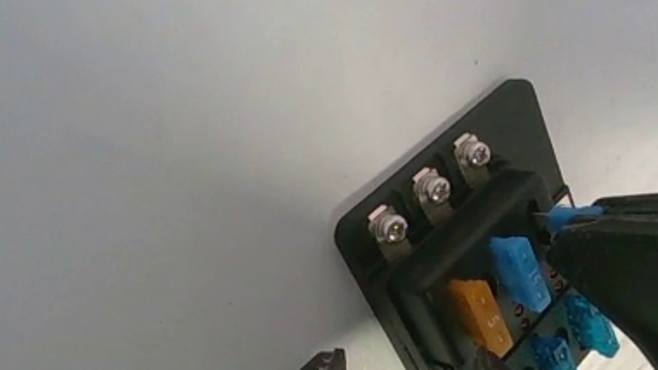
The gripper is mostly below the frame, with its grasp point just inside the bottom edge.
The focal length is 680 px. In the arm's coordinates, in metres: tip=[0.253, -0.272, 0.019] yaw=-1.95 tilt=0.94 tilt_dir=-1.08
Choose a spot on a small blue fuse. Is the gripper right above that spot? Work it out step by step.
Small blue fuse: pixel (594, 334)
Going straight down, the gripper lands at: (349, 347)
Error right in the image ≈ 0.058 m
Error up in the image ≈ -0.003 m
Image right, in the arm's axes = (cos(yaw), sin(yaw)) = (cos(-1.95), sin(-1.95)) = (-0.370, -0.929)
Image up, in the arm's axes = (-sin(yaw), cos(yaw)) = (0.929, -0.370)
Move = error right × image right + error up × image up = 0.058 × (-0.370, -0.929) + (-0.003) × (0.929, -0.370) = (-0.024, -0.053) m
Target = tip + move = (0.253, -0.272) + (-0.024, -0.053) = (0.229, -0.325) m
Distance to move = √((-0.024)² + (-0.053)²) = 0.058 m
Lined up (within 0.02 m)? 0.058 ≥ 0.02, so no
